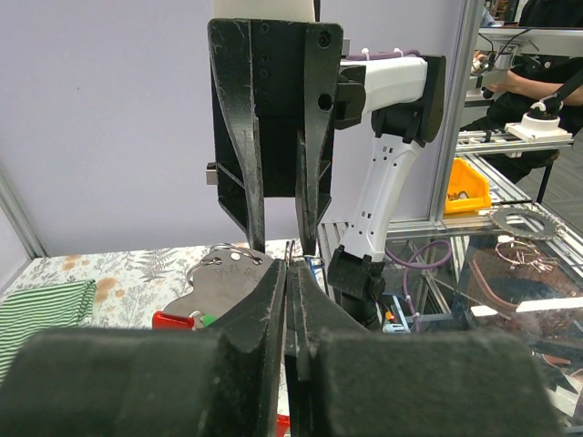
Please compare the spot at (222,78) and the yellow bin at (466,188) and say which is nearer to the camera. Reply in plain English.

Of the two, the spot at (222,78) and the yellow bin at (466,188), the one nearest the camera is the spot at (222,78).

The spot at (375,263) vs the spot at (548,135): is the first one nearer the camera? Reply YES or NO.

YES

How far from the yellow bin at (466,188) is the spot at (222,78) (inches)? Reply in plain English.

The distance of the spot at (222,78) from the yellow bin at (466,188) is about 37.0 inches.

